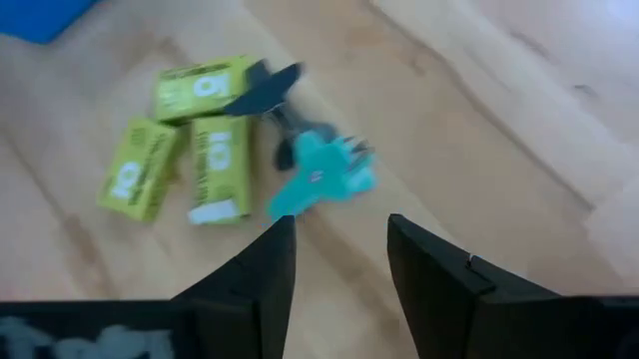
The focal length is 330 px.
Query: In the direction the gripper is pointing, how far off is the teal stapler remover seen at 319,177, in mm?
Result: 28
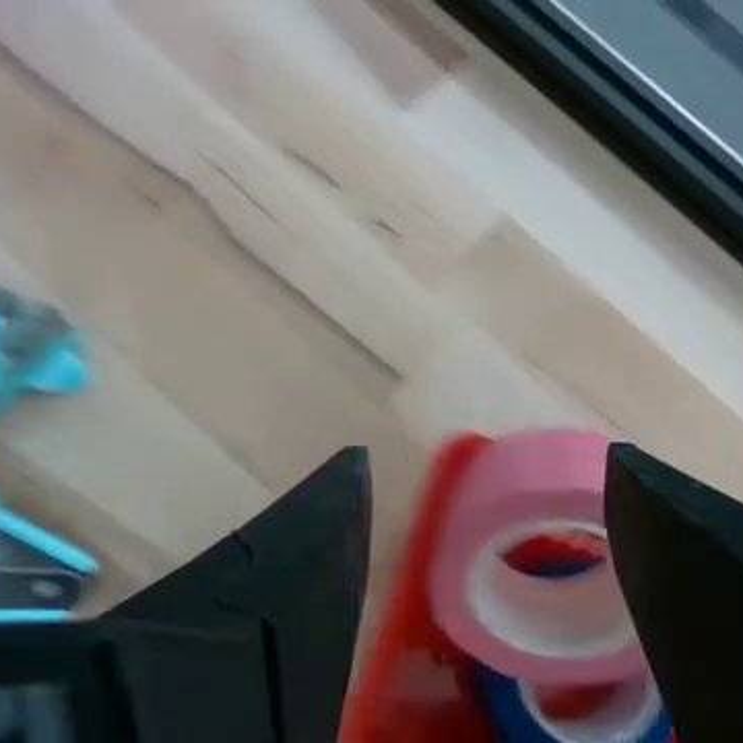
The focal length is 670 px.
Query: In the direction the gripper is pointing, how far off is the blue roll seen at 576,711, in mm?
Result: 47
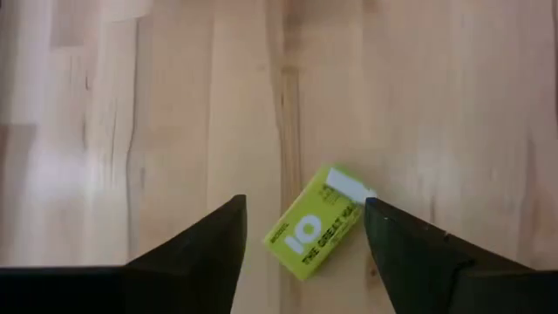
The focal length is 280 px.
Query: In the direction the gripper is pointing, how far off is the yellow-green staple box seen at 316,223, in mm?
Result: 23
